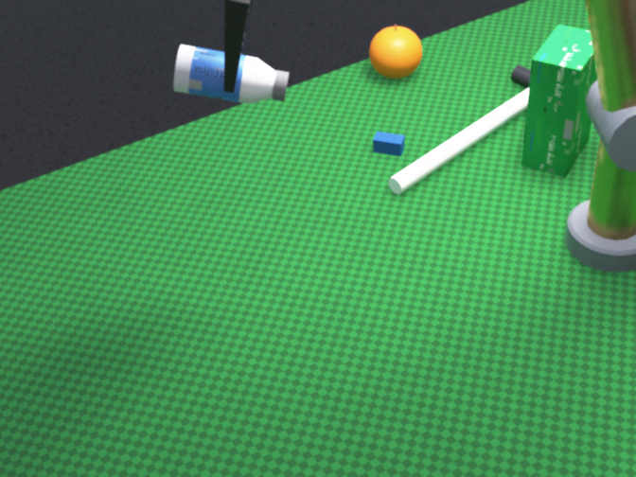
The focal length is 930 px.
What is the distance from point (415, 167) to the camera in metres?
1.246

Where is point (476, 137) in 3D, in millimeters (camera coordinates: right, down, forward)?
(221, -141, 1301)

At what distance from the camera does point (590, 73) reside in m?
1.186

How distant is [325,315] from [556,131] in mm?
398

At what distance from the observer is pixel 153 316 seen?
1.105m

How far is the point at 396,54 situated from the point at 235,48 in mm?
564

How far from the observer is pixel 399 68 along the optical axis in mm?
1417

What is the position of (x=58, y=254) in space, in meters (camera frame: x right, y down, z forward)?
(-0.333, 0.020, 1.200)

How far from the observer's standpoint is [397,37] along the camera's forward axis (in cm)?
140.9

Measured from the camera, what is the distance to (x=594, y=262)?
1106mm

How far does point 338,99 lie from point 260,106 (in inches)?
4.67

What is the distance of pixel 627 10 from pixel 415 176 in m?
0.405

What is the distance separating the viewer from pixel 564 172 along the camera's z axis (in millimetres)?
1244

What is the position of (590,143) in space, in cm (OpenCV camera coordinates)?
(38.0, -13.3, 130.3)

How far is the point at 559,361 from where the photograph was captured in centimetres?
101.5

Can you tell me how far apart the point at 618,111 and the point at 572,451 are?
0.358m

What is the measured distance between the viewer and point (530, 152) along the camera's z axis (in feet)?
4.111
